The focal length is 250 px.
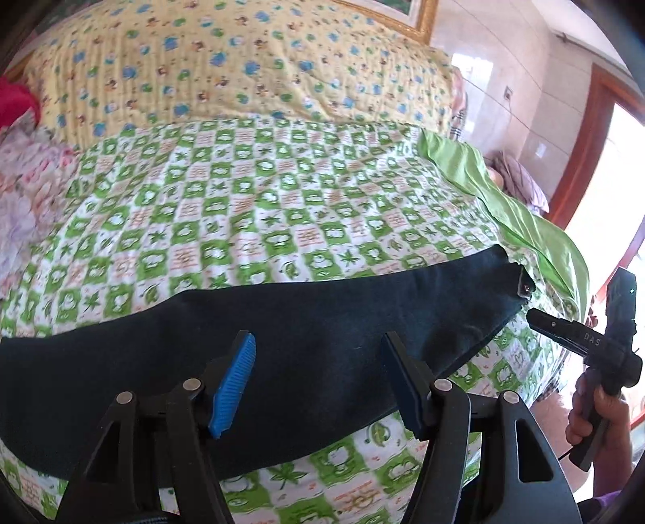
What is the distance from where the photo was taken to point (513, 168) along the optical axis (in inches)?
44.37

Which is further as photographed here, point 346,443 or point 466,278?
point 466,278

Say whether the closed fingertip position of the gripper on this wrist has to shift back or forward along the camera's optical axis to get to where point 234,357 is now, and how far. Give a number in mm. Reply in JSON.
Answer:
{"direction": "back", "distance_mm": 39}

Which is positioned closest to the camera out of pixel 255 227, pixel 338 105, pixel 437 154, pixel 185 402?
pixel 185 402

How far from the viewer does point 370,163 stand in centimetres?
50.9

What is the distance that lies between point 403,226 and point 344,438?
325mm

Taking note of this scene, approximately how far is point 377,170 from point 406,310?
1.239 ft

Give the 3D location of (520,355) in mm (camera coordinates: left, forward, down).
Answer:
(-256, 219, 107)

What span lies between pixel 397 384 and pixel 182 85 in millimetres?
607

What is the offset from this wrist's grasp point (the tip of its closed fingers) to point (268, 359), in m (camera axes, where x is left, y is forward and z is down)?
(0.039, 0.056, 0.037)

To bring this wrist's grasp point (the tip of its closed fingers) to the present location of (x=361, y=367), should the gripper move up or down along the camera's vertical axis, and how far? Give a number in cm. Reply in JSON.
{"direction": "down", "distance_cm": 5.1}

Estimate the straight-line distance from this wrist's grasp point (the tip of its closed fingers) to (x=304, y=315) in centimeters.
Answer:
9.0

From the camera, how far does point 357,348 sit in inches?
8.49

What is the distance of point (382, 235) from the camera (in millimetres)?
367

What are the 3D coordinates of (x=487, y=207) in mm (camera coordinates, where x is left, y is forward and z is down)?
(-417, 486, -154)

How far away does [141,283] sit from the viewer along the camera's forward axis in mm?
226

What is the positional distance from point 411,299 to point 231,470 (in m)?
0.239

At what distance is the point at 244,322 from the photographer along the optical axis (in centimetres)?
20.1

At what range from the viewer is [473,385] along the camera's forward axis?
0.205 m

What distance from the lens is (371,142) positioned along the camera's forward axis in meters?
0.560

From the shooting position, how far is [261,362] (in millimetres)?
184

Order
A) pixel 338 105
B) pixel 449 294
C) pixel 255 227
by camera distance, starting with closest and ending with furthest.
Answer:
pixel 449 294, pixel 255 227, pixel 338 105

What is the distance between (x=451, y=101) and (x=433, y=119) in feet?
0.479

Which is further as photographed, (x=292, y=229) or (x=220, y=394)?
(x=292, y=229)

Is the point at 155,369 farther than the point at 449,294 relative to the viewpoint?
No

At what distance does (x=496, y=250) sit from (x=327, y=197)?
11.77 inches

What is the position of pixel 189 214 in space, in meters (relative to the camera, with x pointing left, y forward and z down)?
(0.180, 0.312, -0.079)
